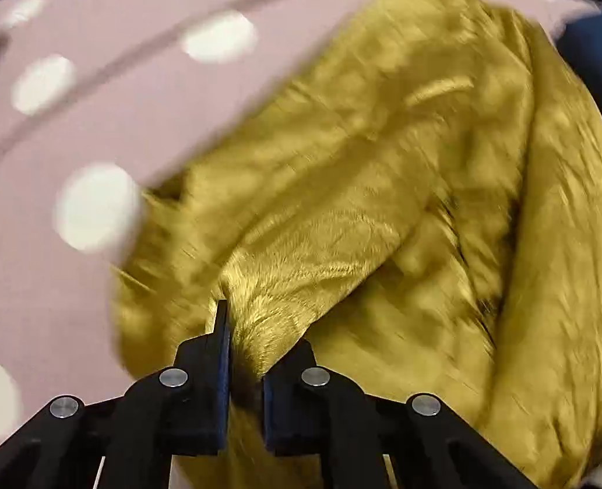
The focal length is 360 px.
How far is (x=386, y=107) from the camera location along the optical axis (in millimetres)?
263

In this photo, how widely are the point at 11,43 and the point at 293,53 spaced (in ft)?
1.12

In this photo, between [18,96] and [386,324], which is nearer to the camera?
[386,324]

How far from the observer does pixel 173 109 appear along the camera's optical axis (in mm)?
266

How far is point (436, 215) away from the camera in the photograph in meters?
0.24

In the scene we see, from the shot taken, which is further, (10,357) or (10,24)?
(10,24)

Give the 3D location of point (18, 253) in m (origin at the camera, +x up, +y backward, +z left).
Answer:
(-0.012, -0.226, 0.227)

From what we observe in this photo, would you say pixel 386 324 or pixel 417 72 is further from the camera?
pixel 417 72

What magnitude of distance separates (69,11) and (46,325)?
13.97 inches

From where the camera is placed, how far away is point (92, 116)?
259mm

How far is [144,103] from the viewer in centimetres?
26.5

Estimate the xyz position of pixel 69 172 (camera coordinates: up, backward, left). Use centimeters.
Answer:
(5.8, -24.5, 18.8)

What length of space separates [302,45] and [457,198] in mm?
191

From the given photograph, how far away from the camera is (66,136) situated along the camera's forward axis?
252 millimetres

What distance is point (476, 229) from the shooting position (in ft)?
0.81

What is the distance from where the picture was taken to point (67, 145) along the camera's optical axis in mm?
250

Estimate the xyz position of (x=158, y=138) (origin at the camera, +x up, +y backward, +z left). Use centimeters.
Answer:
(8.4, -25.9, 11.2)

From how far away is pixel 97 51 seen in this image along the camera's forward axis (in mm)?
275

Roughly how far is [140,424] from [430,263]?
0.667 ft

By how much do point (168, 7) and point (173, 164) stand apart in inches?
7.65

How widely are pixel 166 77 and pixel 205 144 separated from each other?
0.270ft
